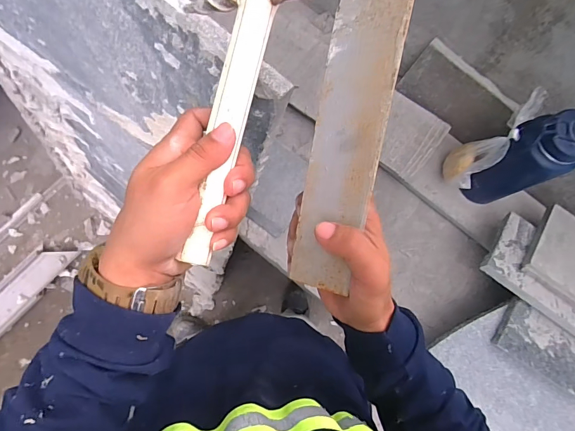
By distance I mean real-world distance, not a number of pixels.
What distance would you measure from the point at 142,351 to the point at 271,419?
11.8 cm

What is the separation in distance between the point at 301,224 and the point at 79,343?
0.556ft

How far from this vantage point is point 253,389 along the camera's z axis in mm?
340

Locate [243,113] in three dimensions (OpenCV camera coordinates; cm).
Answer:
(-3.1, -7.2, 26.6)

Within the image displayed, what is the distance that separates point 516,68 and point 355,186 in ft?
1.514

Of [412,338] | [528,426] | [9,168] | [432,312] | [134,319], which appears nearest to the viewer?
[134,319]

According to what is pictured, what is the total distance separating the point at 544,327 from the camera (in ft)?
1.912

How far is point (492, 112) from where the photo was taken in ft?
2.050

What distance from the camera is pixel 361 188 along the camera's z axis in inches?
10.38

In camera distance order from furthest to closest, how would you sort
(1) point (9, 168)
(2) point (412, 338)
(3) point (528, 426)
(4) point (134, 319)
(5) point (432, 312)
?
1. (1) point (9, 168)
2. (5) point (432, 312)
3. (3) point (528, 426)
4. (2) point (412, 338)
5. (4) point (134, 319)

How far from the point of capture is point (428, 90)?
2.191 feet

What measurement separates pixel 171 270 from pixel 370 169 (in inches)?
6.19

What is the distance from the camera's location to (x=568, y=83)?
20.28 inches

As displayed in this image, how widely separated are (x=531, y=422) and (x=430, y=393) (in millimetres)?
408

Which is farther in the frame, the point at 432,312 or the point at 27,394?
the point at 432,312

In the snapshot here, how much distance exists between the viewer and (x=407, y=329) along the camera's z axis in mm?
309

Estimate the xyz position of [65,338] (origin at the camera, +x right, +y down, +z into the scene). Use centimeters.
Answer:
(-14.5, 8.1, 24.7)

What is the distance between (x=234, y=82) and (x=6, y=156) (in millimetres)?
1490

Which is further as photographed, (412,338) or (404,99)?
(404,99)

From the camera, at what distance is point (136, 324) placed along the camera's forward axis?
0.820 ft

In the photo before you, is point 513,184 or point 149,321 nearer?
point 149,321

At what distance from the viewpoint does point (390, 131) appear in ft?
2.240

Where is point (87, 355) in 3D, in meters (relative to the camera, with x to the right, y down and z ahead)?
(-0.128, 0.090, 0.242)
